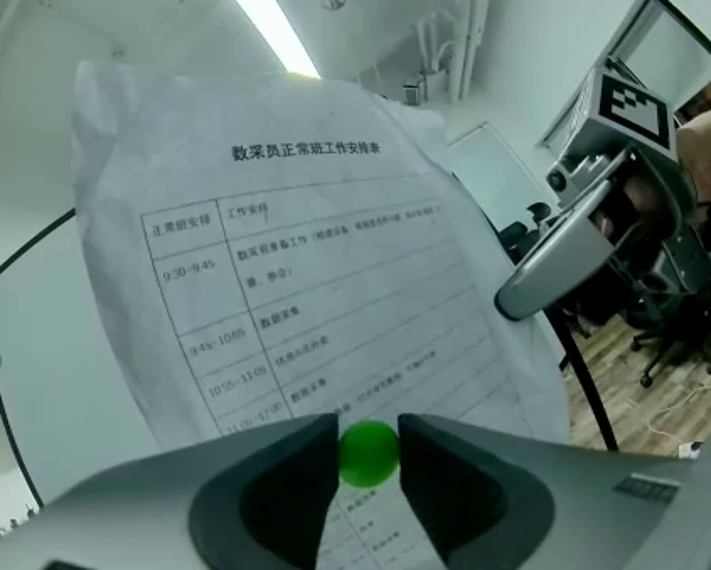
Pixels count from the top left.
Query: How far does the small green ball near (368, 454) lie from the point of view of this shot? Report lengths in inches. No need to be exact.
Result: 4in.
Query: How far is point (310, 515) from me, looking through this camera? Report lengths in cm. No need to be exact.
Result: 7cm.
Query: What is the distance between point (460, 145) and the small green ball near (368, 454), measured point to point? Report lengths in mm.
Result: 3307mm.
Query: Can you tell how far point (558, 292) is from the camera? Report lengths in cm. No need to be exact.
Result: 12cm.
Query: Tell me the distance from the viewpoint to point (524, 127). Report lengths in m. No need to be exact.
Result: 2.34m.
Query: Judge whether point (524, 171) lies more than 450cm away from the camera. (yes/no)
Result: No.
